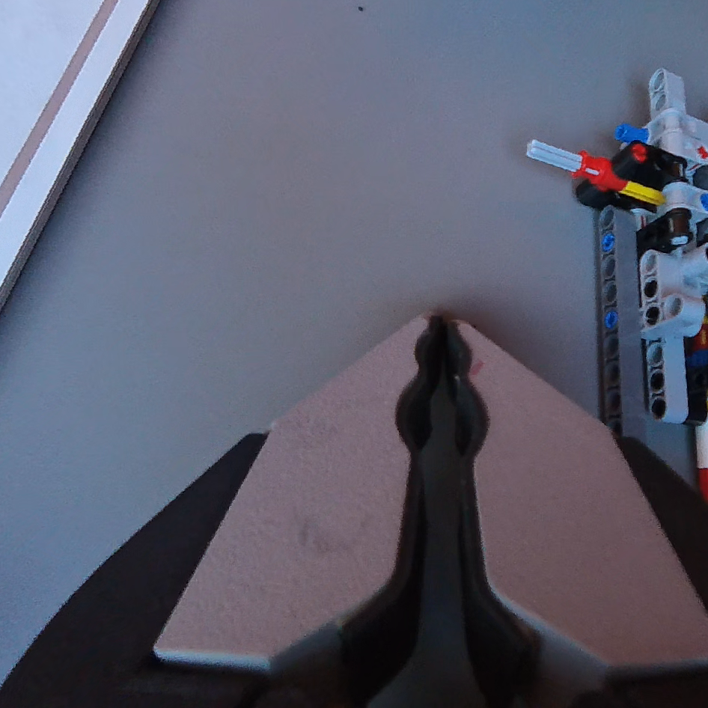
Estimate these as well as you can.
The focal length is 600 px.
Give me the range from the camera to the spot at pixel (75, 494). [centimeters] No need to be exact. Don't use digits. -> Twelve centimetres.
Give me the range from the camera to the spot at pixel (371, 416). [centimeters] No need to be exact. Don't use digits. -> Ten centimetres.
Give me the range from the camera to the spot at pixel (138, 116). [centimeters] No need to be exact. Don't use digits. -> Fifteen centimetres.
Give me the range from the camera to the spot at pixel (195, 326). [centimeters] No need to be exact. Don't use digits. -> Fourteen centimetres.
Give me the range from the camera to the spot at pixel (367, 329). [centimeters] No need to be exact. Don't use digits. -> Fifteen centimetres.
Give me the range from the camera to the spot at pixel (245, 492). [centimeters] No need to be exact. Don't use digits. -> Nine centimetres.
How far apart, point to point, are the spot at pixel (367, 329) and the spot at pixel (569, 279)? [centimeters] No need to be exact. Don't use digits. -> Seven centimetres.
